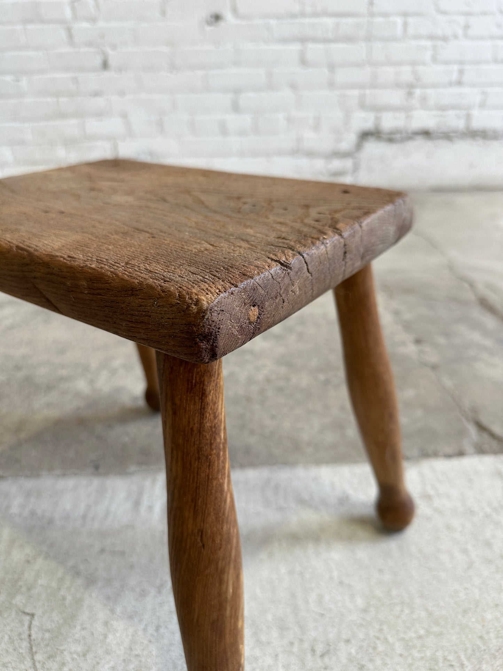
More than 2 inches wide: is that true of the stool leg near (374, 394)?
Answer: no
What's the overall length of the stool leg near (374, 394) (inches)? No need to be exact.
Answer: 8 inches
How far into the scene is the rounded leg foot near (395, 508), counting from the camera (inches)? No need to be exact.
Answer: 30 inches
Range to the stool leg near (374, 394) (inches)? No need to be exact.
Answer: 29 inches
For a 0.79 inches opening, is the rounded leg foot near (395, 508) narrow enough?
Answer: no
